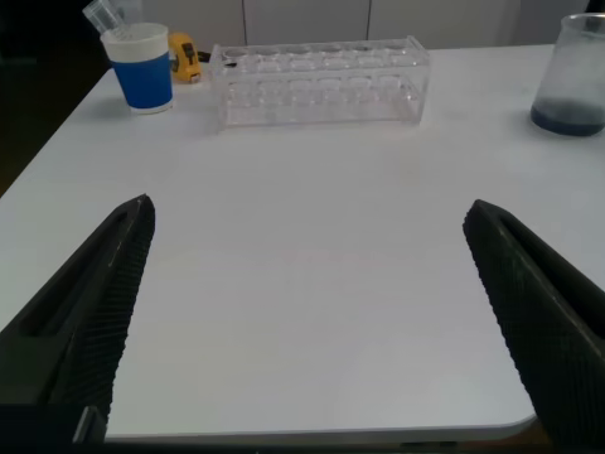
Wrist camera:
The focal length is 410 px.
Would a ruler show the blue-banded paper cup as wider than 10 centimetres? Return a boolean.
false

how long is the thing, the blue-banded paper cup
Around 10.6 centimetres, longest side.

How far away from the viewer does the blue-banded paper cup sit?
Roughly 46.0 centimetres.

